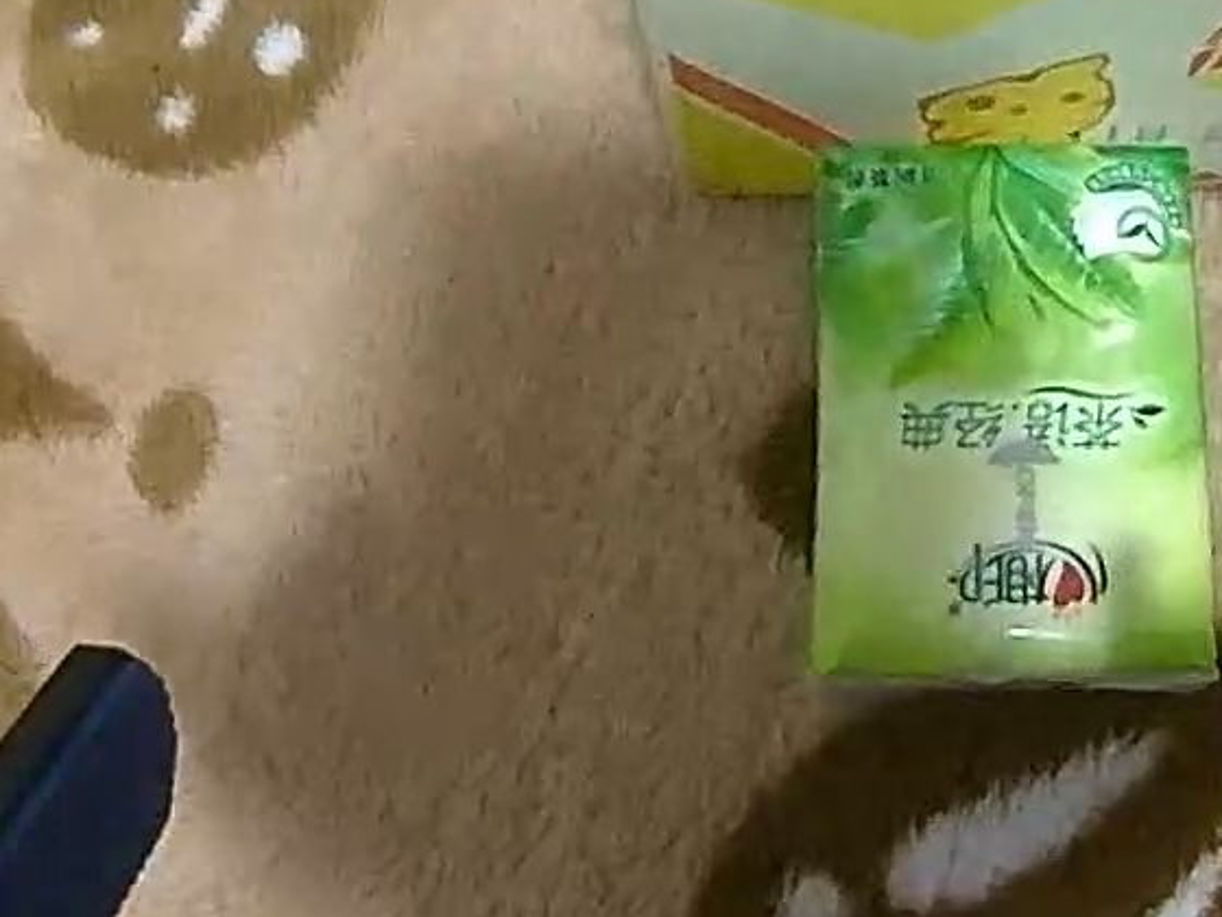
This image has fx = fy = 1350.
Rotating the image by a half turn, which half holds the green tissue pack, right or left?
left

Drag the green tissue pack horizontally toward the nearest side edge of the frame. Which of its sides is at the back, left or right?
left

